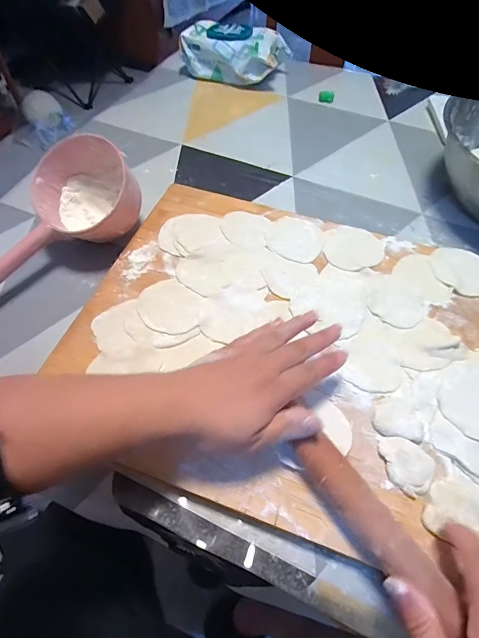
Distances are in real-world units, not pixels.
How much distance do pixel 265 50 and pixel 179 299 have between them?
533mm

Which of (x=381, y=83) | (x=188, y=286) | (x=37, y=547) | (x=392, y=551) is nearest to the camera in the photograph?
(x=392, y=551)

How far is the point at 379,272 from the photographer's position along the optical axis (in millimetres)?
432

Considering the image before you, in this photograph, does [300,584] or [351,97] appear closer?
[300,584]

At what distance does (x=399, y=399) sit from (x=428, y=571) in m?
0.136

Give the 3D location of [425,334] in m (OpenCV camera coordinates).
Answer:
(0.186, 0.016, 0.382)

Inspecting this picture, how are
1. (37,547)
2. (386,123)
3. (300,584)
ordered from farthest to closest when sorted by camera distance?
(386,123)
(37,547)
(300,584)

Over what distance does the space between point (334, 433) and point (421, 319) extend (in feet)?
0.519

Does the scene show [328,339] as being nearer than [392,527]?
No

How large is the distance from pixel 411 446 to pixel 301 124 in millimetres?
543

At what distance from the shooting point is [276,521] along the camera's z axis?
301mm

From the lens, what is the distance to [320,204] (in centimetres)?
52.8

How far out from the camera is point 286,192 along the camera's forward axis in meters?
0.537

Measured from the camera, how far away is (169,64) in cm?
74.3

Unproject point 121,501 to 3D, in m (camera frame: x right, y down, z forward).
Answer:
(-0.103, 0.160, 0.333)

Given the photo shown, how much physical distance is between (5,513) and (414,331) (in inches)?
14.58

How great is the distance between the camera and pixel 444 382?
0.354 metres

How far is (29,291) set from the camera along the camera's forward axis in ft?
1.465

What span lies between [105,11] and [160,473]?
226.2 cm

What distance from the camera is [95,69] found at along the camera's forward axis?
76.25 inches

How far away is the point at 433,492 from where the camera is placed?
30.6 centimetres

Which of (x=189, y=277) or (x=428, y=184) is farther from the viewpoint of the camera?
(x=428, y=184)

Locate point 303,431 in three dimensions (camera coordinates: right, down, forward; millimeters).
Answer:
(49, 86, 291)
